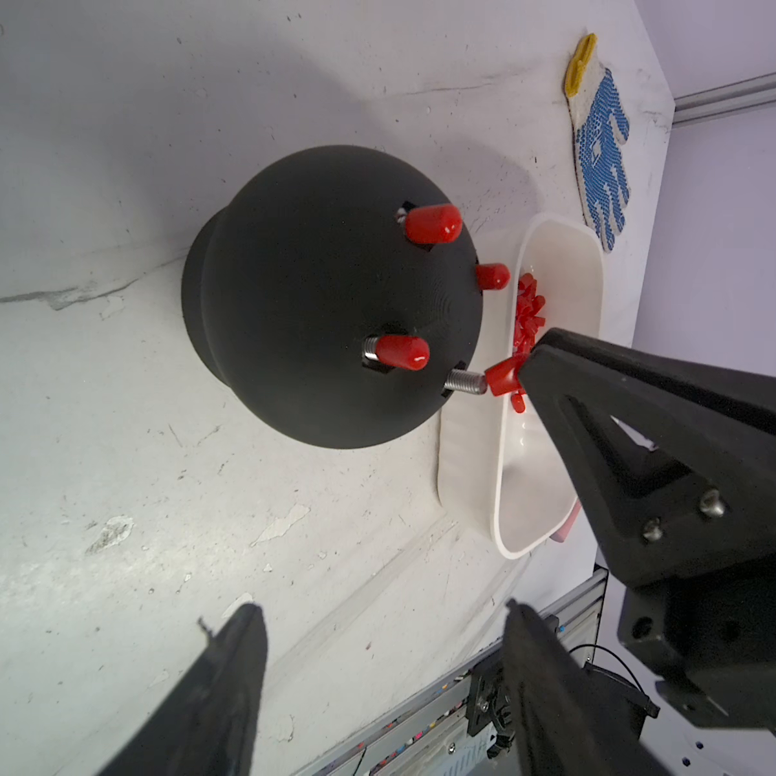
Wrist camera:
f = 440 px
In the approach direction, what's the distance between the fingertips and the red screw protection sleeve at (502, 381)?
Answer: 8.0 centimeters
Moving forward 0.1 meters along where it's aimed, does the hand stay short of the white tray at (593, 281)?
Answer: yes
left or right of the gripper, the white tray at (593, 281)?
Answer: right
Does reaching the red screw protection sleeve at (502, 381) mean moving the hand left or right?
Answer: right
